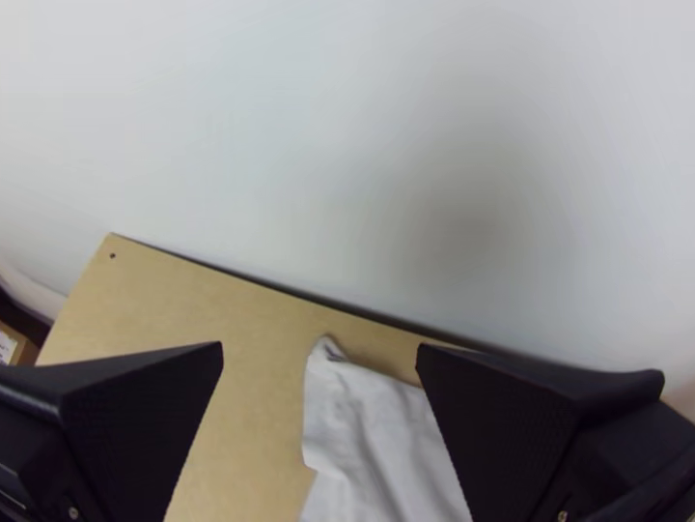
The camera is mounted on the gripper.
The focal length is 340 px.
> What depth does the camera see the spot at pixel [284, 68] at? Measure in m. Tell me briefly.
The spot at pixel [284, 68] sits about 0.171 metres away.
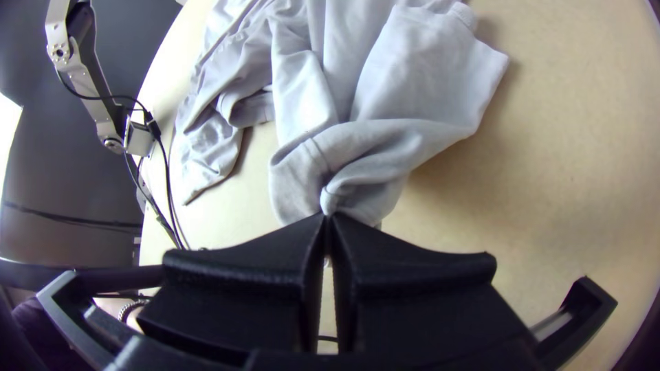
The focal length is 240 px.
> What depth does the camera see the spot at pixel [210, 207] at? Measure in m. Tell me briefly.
The spot at pixel [210, 207] sits about 0.280 metres away.
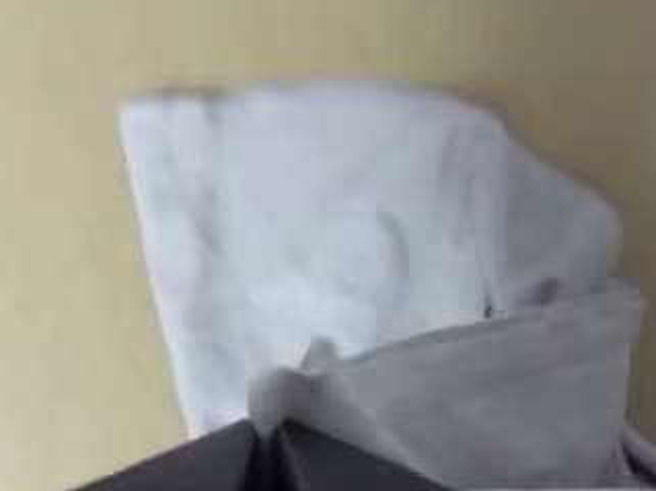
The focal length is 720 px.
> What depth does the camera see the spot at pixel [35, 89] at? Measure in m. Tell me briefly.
The spot at pixel [35, 89] sits about 0.292 metres away.
